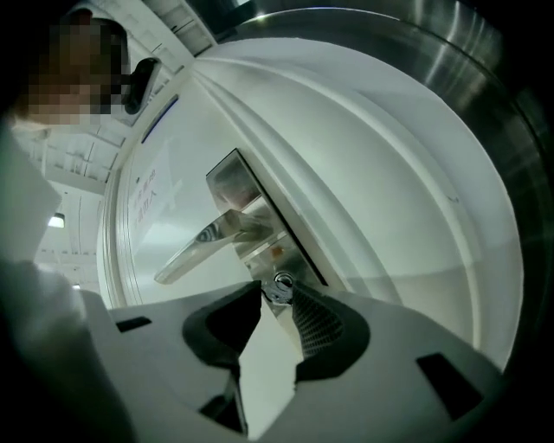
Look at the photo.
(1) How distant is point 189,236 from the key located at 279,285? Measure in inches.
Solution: 6.8 in
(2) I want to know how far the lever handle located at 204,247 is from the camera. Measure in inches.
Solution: 4.0 in
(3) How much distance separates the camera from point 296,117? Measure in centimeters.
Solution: 11.5 cm
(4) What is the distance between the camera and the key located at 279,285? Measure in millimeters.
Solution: 131 mm
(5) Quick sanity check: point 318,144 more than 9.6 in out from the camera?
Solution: No
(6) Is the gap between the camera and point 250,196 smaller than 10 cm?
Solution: No
